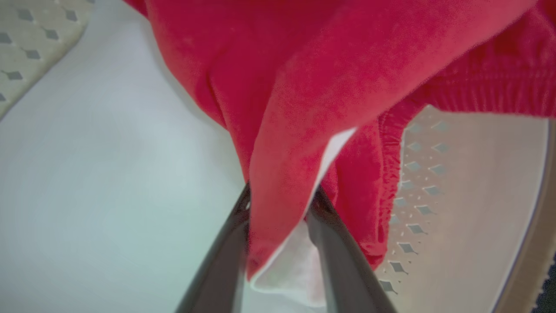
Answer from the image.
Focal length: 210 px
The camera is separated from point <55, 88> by 9.7cm.
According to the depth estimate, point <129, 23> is 10.4cm from the camera.
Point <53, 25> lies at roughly 9.1cm from the camera.
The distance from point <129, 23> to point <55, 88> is 4.8cm.
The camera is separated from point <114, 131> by 11.2cm.
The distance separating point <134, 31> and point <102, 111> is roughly 4.5cm.
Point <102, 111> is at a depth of 10.8cm.
